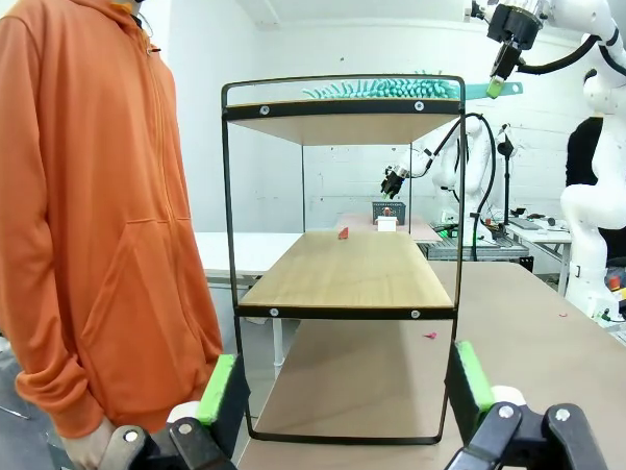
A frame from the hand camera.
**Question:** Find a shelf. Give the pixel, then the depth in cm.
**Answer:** (346,268), 44.2 centimeters

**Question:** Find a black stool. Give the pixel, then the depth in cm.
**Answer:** Not in the image

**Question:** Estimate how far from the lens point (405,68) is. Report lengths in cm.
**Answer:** 334.9 centimeters

